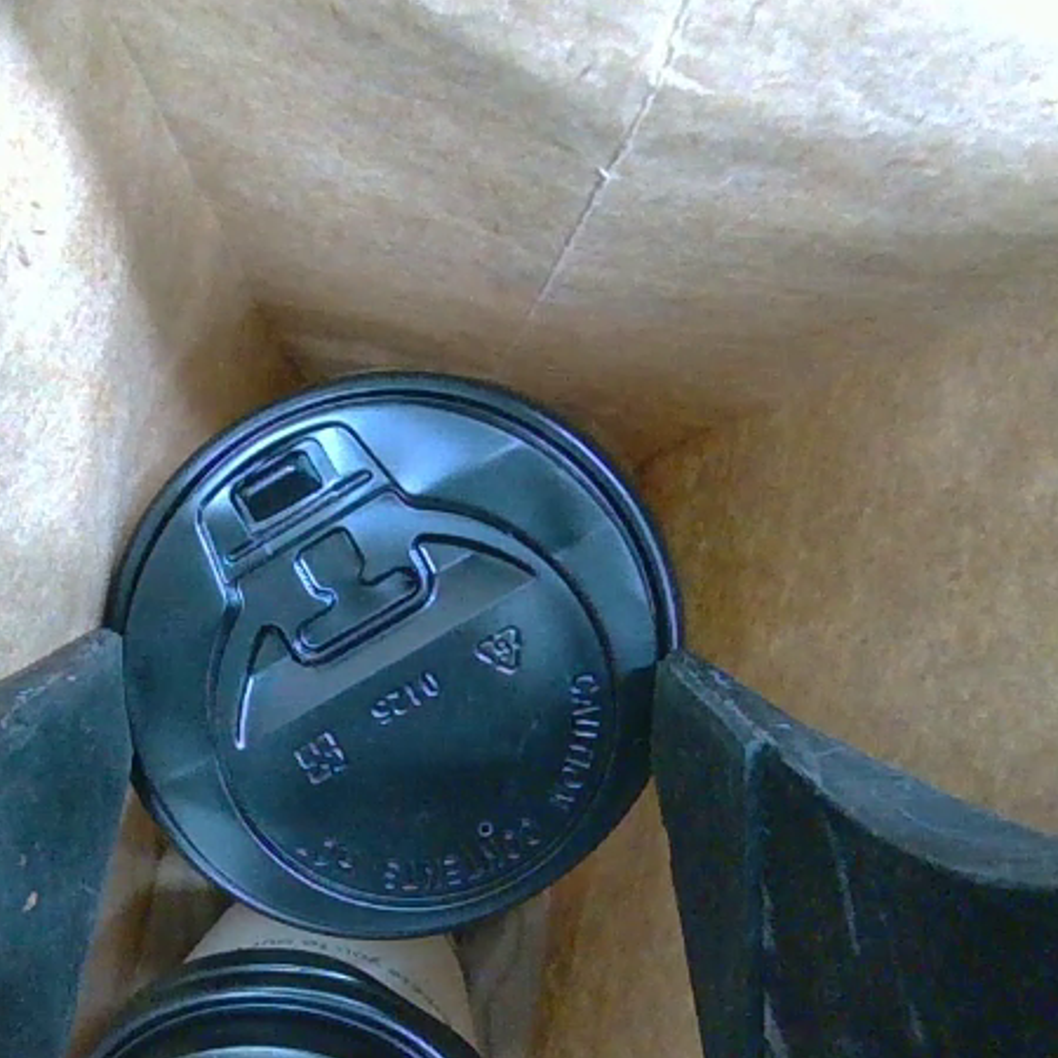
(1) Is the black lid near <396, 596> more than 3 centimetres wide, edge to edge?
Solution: Yes.
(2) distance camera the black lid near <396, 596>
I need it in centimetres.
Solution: Looks like 13.8 centimetres.
